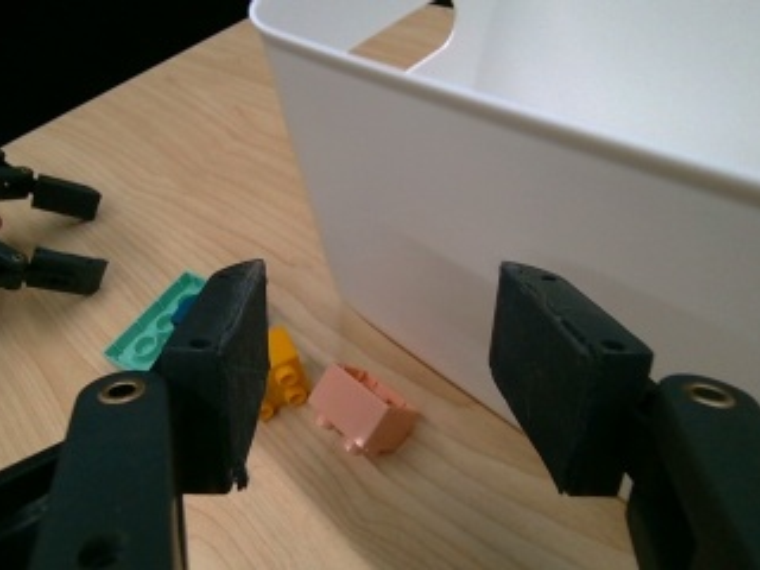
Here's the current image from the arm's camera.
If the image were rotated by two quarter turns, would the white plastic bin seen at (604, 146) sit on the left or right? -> left
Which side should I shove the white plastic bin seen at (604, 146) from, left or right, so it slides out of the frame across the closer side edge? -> left
